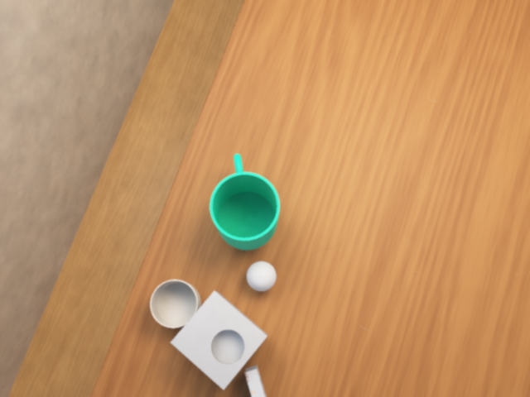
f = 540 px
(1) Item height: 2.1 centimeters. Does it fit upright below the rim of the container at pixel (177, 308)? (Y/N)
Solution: Y
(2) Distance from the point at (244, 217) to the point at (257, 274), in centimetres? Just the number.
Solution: 9.1
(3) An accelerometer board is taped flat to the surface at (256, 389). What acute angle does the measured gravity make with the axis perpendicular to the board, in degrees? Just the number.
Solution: 0
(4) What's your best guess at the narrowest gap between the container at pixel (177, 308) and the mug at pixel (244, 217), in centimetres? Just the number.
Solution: 7.6
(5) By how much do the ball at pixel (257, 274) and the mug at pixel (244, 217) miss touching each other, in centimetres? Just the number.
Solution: 2.1
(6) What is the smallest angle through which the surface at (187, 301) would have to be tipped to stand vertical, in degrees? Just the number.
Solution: 90
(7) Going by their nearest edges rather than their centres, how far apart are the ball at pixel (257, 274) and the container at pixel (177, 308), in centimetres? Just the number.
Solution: 6.8
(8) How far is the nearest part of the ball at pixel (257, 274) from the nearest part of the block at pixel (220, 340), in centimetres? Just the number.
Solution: 3.4
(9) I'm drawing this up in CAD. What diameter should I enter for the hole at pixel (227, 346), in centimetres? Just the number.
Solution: 4.1
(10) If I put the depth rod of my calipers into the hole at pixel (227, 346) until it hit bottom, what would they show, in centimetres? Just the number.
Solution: 1.6
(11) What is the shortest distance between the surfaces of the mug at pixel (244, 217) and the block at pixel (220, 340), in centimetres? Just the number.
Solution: 6.6
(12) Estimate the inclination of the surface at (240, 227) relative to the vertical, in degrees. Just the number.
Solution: 90
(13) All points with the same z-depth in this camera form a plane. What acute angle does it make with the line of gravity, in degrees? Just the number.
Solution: 78
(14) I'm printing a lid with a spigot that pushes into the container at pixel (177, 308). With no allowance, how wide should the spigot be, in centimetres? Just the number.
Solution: 5.9
